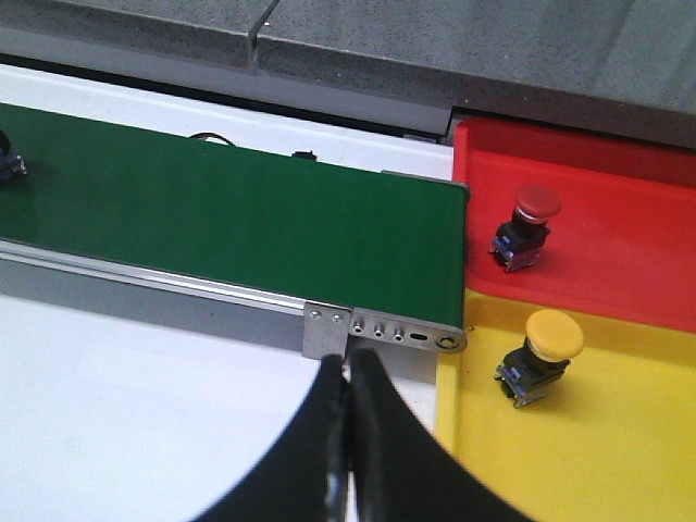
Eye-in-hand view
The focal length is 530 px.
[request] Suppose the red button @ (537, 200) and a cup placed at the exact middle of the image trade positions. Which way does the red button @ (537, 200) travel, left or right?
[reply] left
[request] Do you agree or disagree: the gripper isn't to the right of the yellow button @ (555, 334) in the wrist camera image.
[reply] agree
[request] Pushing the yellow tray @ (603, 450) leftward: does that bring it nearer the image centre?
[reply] yes
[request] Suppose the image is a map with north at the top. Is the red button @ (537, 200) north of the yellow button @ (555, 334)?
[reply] yes
